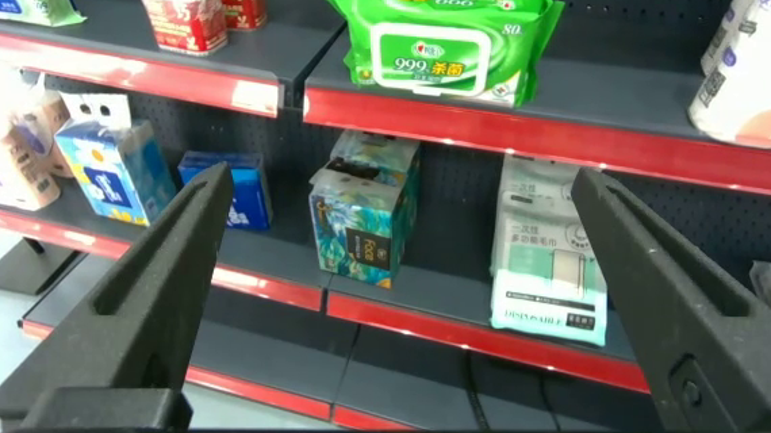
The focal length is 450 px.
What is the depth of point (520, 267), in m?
0.719
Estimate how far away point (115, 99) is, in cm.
72.7
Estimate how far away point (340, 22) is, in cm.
61.6
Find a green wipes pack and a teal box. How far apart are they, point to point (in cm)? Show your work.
Green wipes pack: pixel (447, 39), depth ≈ 41.6 cm
Teal box: pixel (112, 157), depth ≈ 73.5 cm
Gap across the image ≈ 50.9 cm
Depth gap = 73.5 − 41.6 = 31.9 cm
Distance = √(gap across the image² + depth gap²) = √(50.9² + 31.9²) = 60.1 cm
